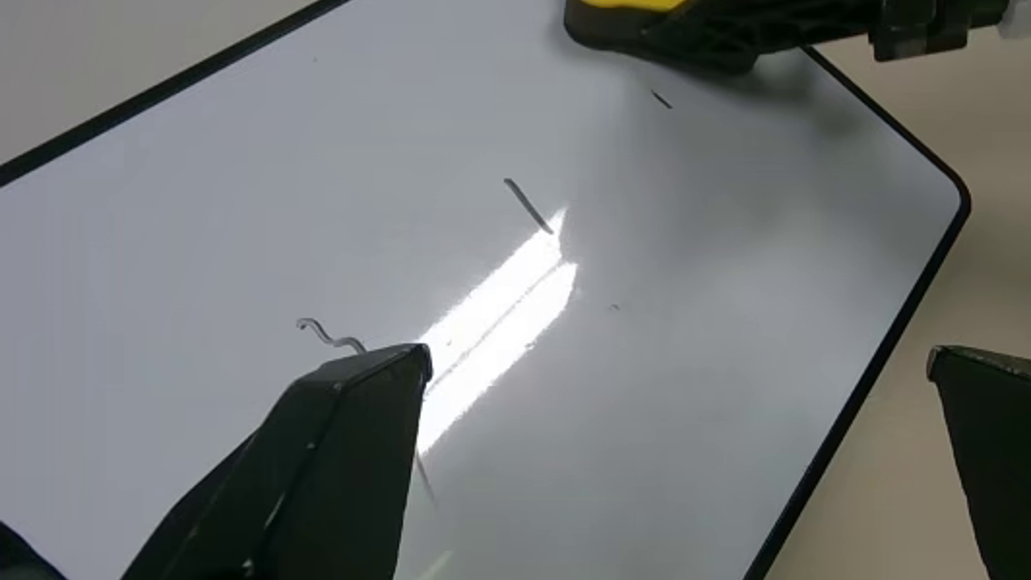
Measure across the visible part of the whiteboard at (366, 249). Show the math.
True span ≈ 21.6 cm
Endpoints: (138, 98), (788, 528)
Span in pixels = sqrt((788 - 138)^2 + (528 - 98)^2) = 779 px
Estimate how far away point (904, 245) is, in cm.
28.1
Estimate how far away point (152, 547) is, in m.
0.061
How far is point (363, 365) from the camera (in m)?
0.088
